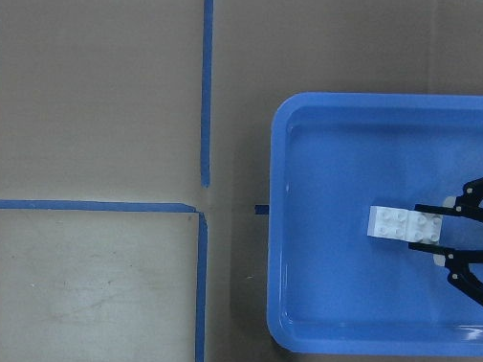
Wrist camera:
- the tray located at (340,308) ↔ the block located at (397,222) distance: 11 centimeters
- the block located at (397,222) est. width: 3 centimeters
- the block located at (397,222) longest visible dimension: 7 centimeters
